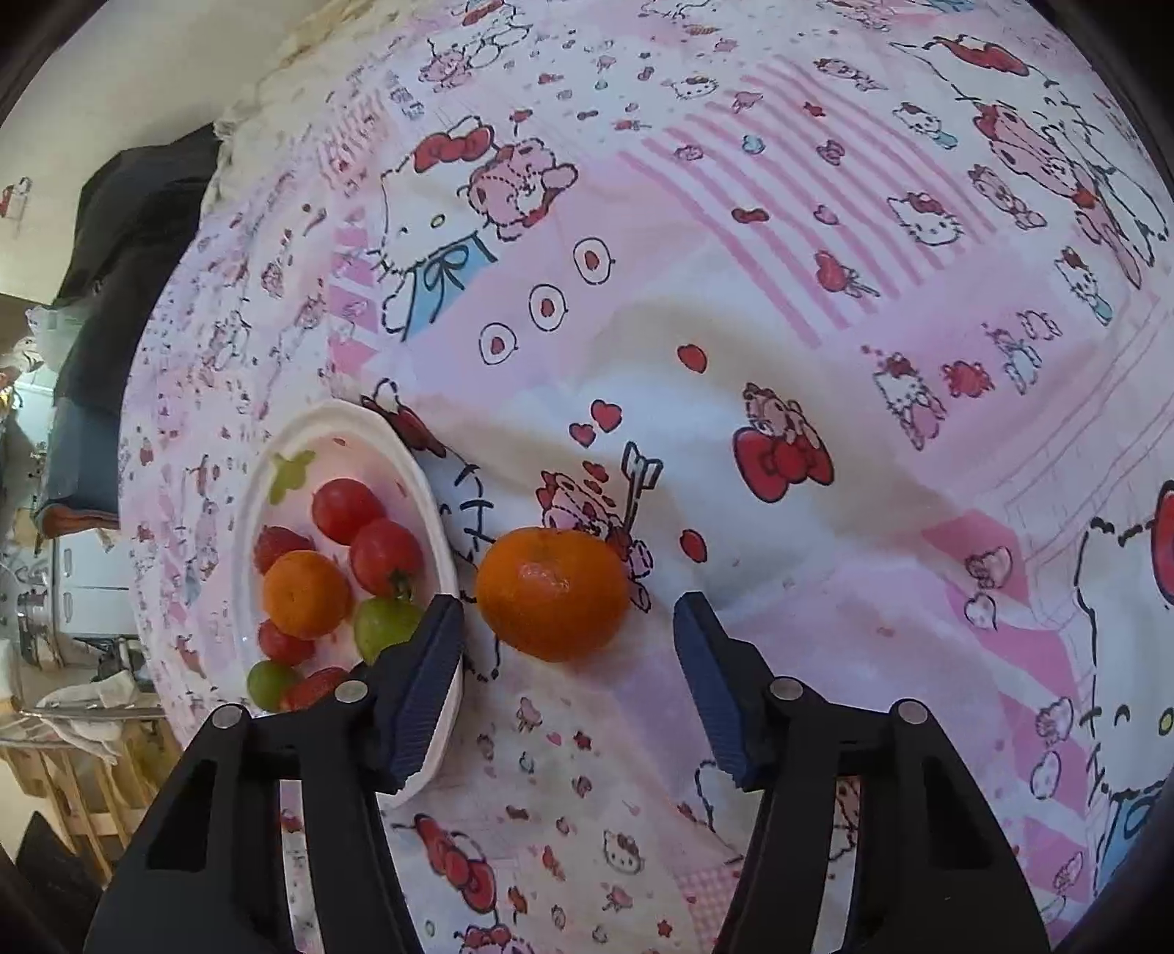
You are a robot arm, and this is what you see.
[request] How wide does the orange @ (x=552, y=591) measure? Tell me briefly.
[reply] Approximately 4.3 cm.
[request] How far is the green fruit @ (x=385, y=621) from the orange @ (x=552, y=591)? Tell me briefly.
[reply] Around 8.5 cm, point to point.
[request] between the plate and the orange @ (x=552, y=591) which is further from camera
Tell me briefly.
[reply] I think the plate.
